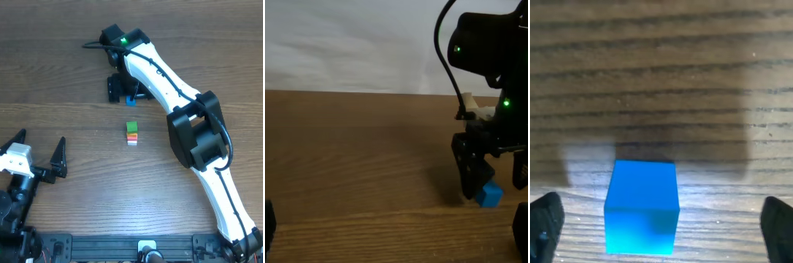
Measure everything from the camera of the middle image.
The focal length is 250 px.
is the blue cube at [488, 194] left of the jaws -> No
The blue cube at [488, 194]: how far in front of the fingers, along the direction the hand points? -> 198 mm
